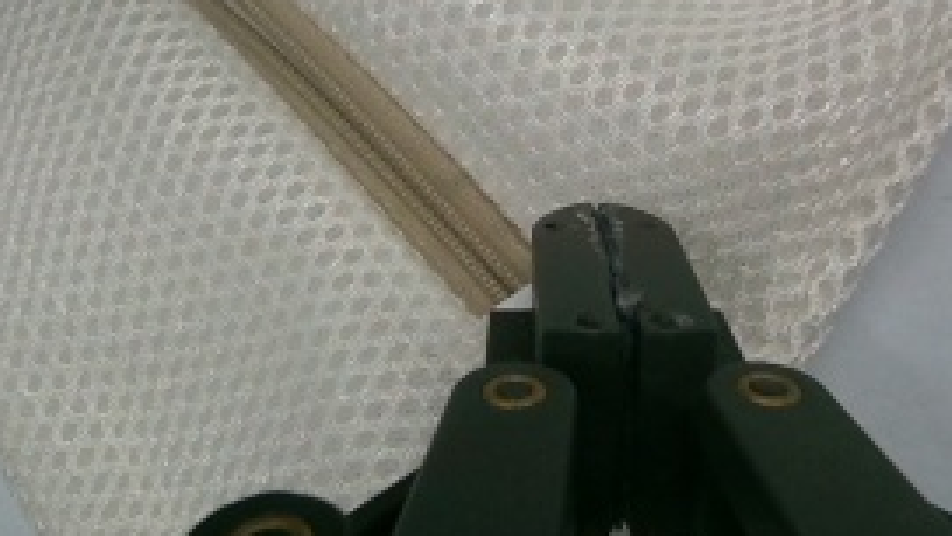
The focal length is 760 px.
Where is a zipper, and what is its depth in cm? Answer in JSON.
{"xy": [320, 92], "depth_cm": 11.3}
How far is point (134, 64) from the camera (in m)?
0.121
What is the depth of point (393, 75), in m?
0.109
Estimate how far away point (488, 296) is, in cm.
9.8
